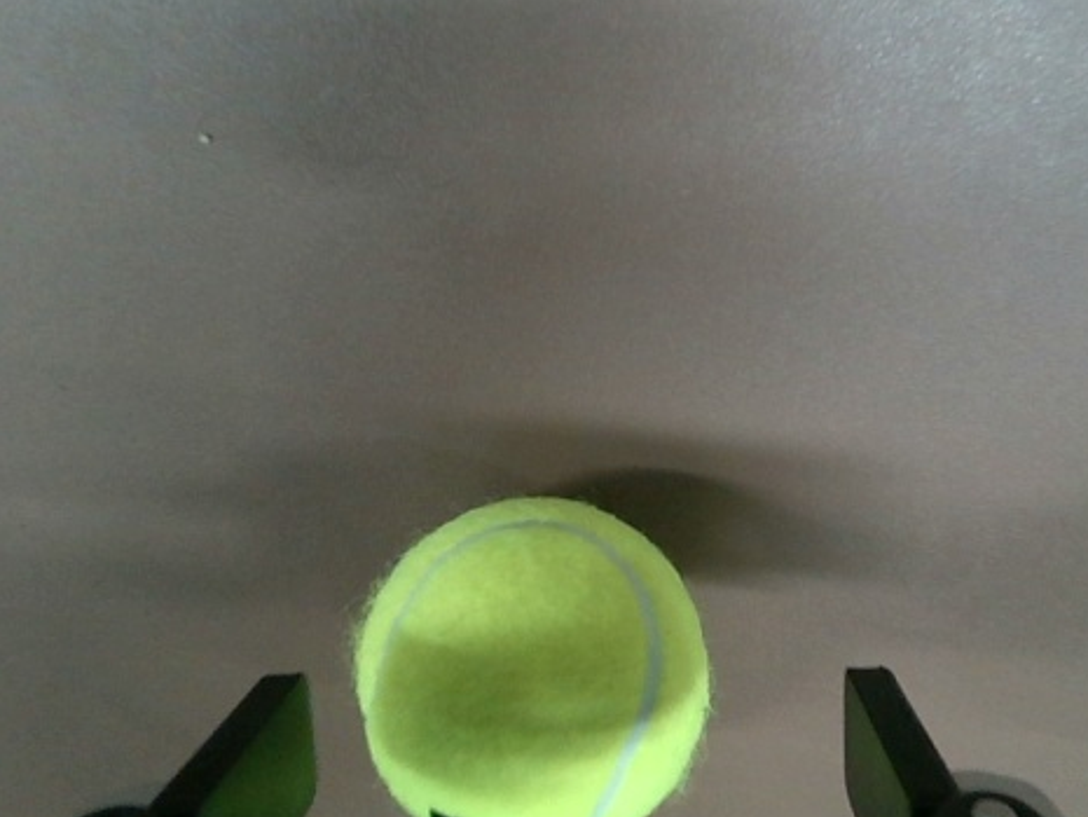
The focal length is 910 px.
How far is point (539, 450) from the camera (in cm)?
19.7
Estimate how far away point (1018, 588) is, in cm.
19.8
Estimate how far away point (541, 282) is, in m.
0.18
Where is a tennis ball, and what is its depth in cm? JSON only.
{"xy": [532, 682], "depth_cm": 14.9}
